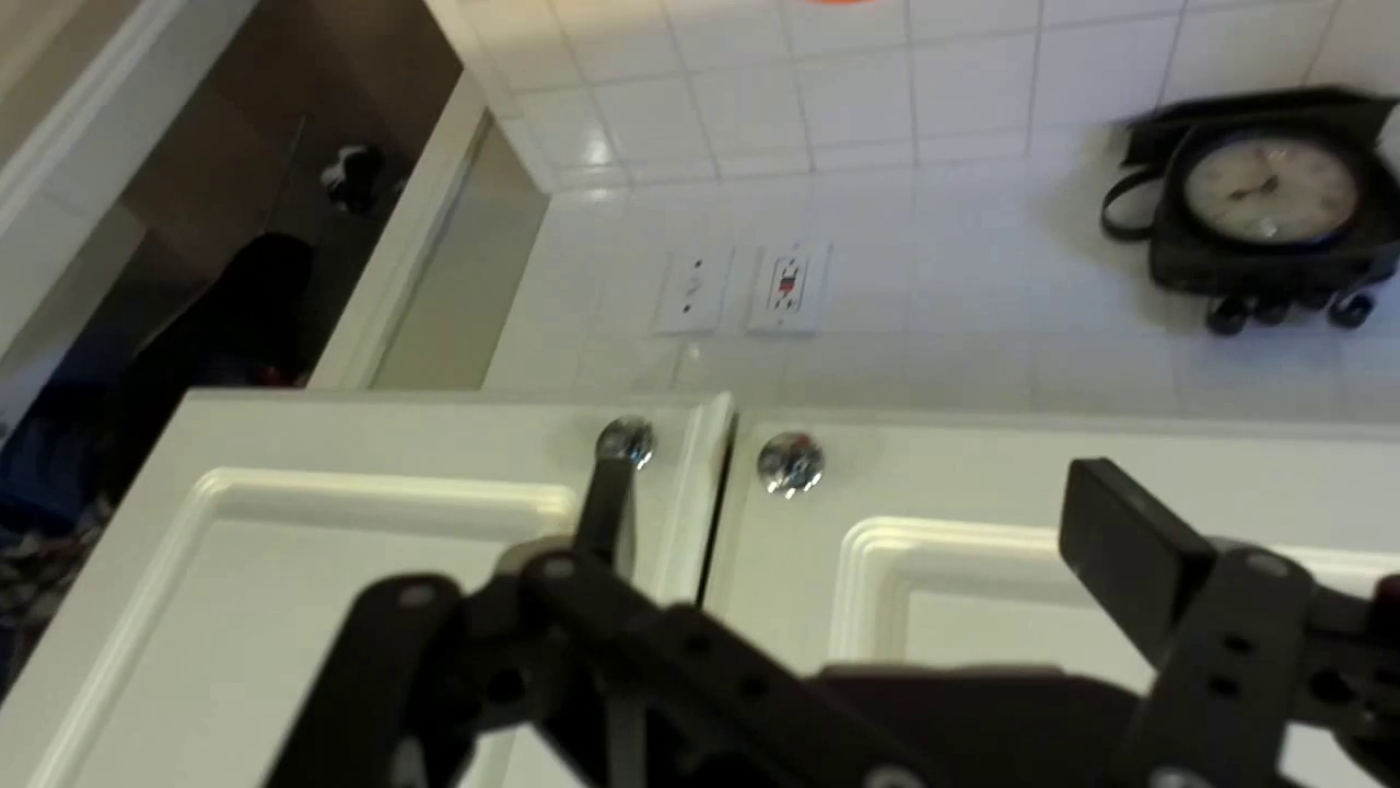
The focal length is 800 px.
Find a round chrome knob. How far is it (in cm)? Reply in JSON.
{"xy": [629, 439], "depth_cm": 37.9}
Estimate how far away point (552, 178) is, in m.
1.023
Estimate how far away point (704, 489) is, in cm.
36.8
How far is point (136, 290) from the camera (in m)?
2.649
